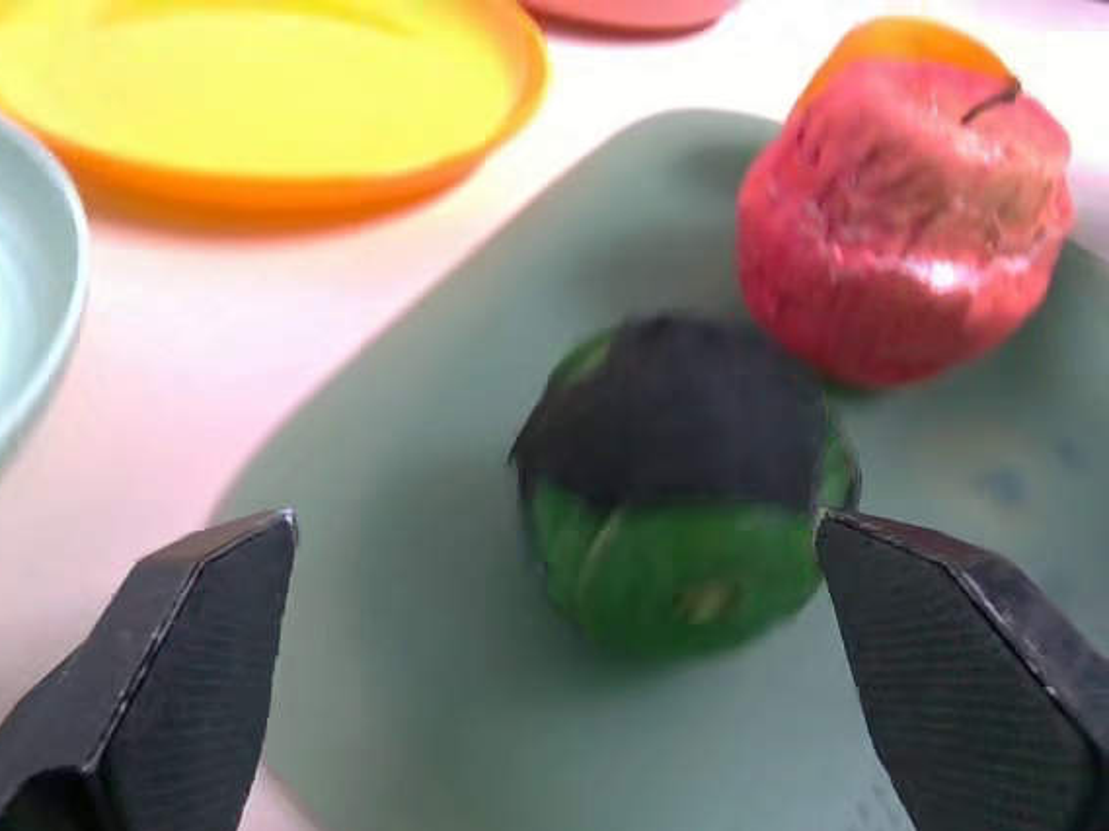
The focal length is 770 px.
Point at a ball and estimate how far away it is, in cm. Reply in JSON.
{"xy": [681, 490], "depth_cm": 12.0}
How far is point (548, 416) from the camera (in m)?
0.14
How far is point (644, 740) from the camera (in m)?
0.14
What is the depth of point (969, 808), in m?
0.07
